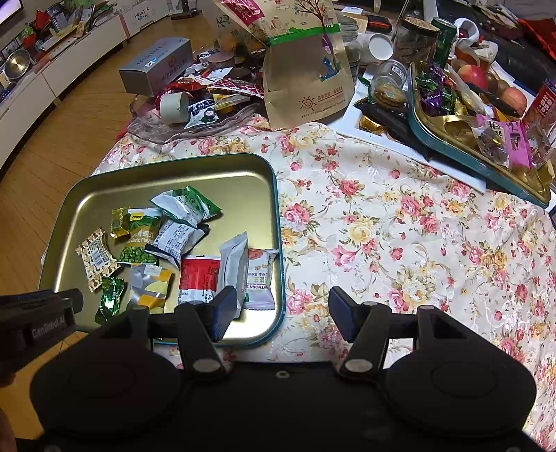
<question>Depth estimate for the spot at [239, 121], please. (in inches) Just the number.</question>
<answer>12</answer>
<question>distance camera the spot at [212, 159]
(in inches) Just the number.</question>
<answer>11</answer>
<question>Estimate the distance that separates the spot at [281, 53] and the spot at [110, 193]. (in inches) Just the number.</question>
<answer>11</answer>
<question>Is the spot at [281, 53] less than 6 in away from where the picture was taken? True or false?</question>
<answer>False.</answer>
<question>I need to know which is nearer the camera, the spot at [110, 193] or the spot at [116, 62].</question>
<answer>spot at [110, 193]</answer>
